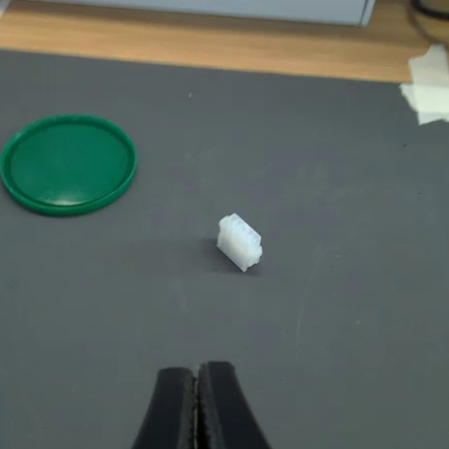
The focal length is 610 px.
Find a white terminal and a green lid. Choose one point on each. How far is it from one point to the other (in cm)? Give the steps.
White terminal: pixel (240, 243), depth ≈ 35.1 cm
Green lid: pixel (67, 164), depth ≈ 40.3 cm
Offset across the image ≈ 11.9 cm
Depth offset = 40.3 − 35.1 = 5.2 cm
Straight-line distance = √(offset across the image² + depth offset²) = √(11.9² + 5.2²) = 13.0 cm
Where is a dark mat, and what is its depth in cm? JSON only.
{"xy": [329, 336], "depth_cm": 33.1}
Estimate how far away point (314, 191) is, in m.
0.395
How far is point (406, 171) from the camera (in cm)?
40.5
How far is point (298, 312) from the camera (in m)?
0.341
